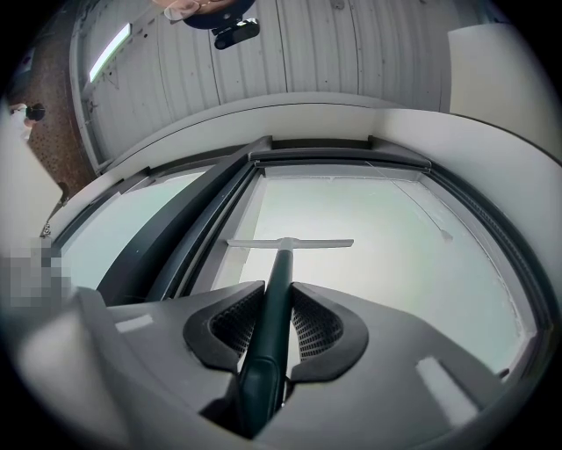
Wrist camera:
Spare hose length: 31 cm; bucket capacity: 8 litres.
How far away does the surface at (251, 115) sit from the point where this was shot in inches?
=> 36.7 inches
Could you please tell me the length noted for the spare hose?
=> 31 cm
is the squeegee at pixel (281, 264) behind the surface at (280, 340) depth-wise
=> Yes
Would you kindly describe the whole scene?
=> A light grey gripper with dark, textured pads grips a dark green handle with a pale, straight crosspiece at its end. Beyond it are pale, glass-like panels in dark and grey frames, set in a curved white surround. A ribbed grey wall or shutter and a bright strip of light are visible in the background.
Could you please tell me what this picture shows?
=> It is a fisheye view from a gripper holding a T-shaped tool with a dark green handle in front of a framed, window-like panel.
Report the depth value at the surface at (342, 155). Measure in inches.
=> 16.8 inches
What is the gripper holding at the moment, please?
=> A squeegee-like tool with a dark green handle.
